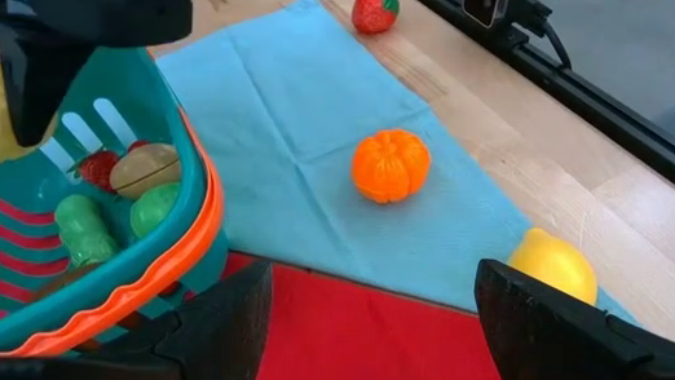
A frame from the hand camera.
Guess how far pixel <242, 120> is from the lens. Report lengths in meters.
0.375 m.

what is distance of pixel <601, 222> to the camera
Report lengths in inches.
10.2 in.

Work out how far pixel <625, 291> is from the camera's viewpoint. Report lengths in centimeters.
23.1 cm.

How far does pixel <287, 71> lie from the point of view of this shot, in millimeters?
407 mm.

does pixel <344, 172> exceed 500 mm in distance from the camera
No.

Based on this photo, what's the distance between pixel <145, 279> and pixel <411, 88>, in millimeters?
266 mm.

